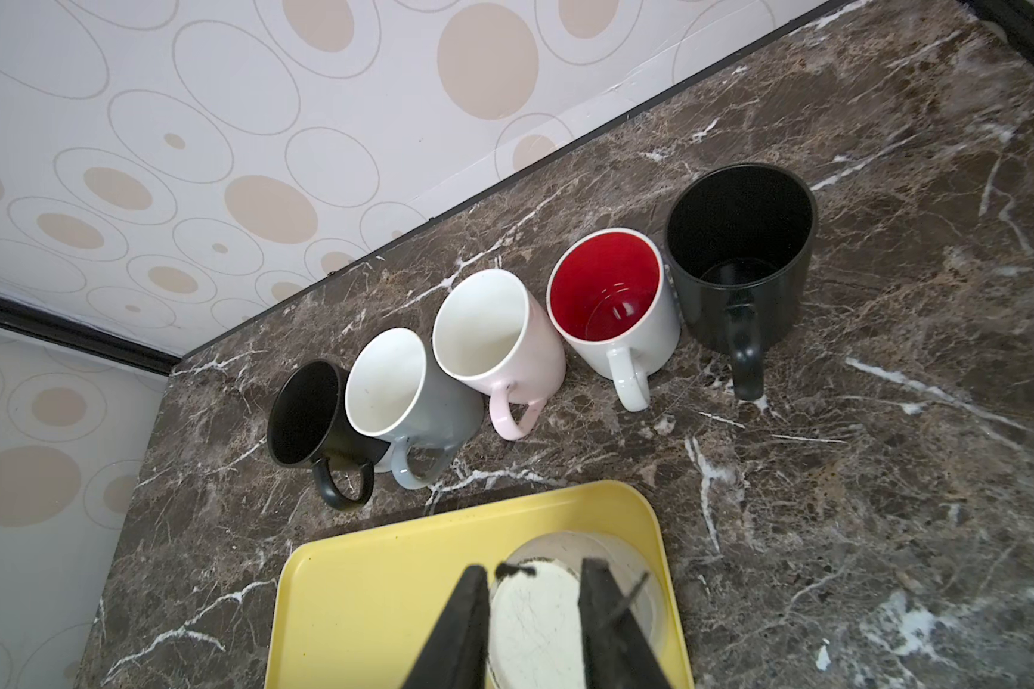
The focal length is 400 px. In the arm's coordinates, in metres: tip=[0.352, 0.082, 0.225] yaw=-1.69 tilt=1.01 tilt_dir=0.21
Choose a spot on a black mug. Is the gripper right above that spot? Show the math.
Black mug: pixel (310, 393)
Spot straight below the gripper: (678, 570)
Offset right in the picture ~ -0.298 m
Offset up in the picture ~ 0.141 m
Picture right, in the arm's axes = (cos(yaw), sin(yaw)) = (cos(-1.69), sin(-1.69)) = (-0.119, -0.993)
Picture up, in the arm's axes = (-sin(yaw), cos(yaw)) = (0.993, -0.119)
Move = offset right * picture right + offset up * picture up = -0.298 * (-0.119, -0.993) + 0.141 * (0.993, -0.119) = (0.175, 0.279) m
New position = tip + move = (0.352, 0.082) + (0.175, 0.279) = (0.527, 0.361) m
Distance to move = sqrt(0.175**2 + 0.279**2) = 0.329 m
Lined up (within 0.02 m)? 0.329 >= 0.02, so no
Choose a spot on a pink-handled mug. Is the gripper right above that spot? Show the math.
Pink-handled mug: pixel (482, 326)
Spot straight below the gripper: (678, 570)
Offset right in the picture ~ -0.117 m
Offset up in the picture ~ 0.167 m
Picture right, in the arm's axes = (cos(yaw), sin(yaw)) = (cos(-1.69), sin(-1.69)) = (-0.119, -0.993)
Picture up, in the arm's axes = (-sin(yaw), cos(yaw)) = (0.993, -0.119)
Move = offset right * picture right + offset up * picture up = -0.117 * (-0.119, -0.993) + 0.167 * (0.993, -0.119) = (0.180, 0.096) m
New position = tip + move = (0.352, 0.082) + (0.180, 0.096) = (0.532, 0.178) m
Distance to move = sqrt(0.180**2 + 0.096**2) = 0.204 m
Lined up (within 0.02 m)? 0.204 >= 0.02, so no
